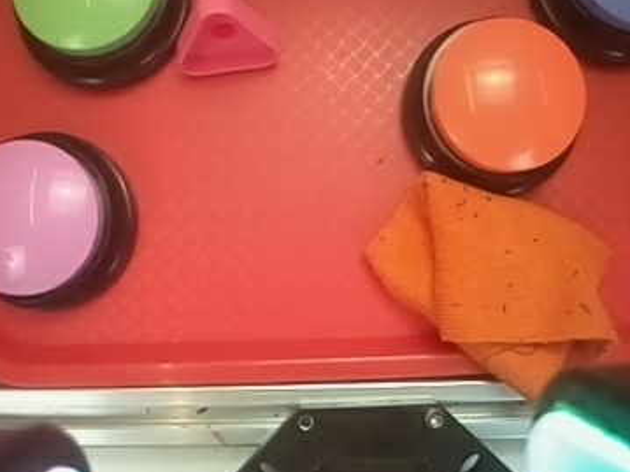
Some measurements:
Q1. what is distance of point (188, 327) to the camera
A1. 29.5 cm.

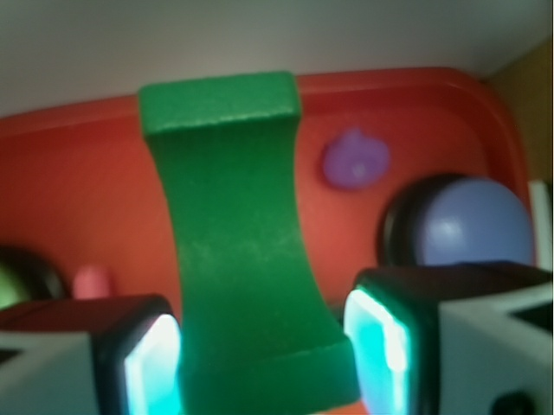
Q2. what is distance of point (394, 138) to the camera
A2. 16.7 cm.

